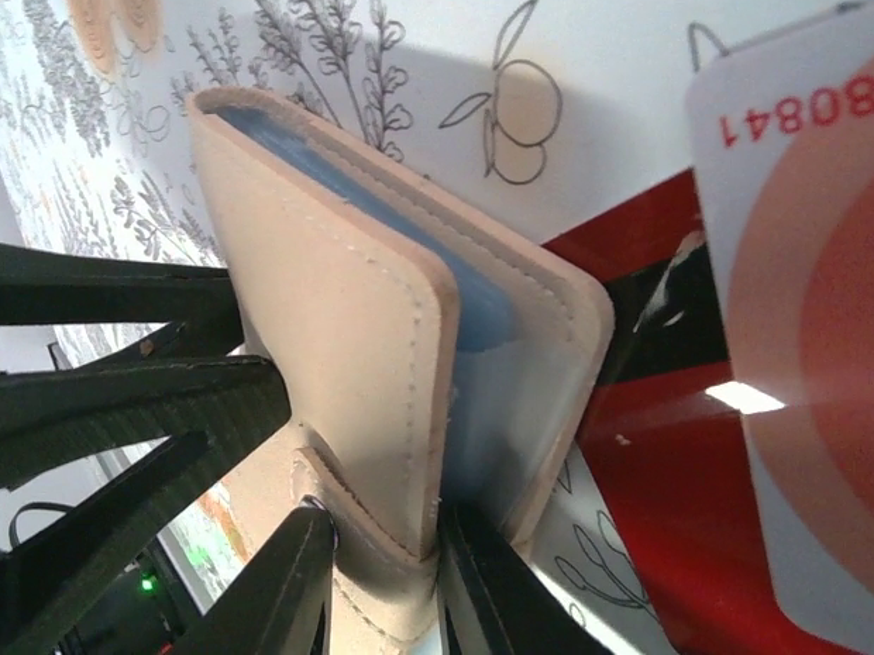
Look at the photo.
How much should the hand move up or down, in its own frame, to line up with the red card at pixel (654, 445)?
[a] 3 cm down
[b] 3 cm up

b

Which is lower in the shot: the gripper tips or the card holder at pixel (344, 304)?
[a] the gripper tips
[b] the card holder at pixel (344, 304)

a

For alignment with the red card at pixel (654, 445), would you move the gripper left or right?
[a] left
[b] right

b

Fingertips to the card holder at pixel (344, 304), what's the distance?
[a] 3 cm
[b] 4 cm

b

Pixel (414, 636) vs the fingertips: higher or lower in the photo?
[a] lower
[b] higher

a

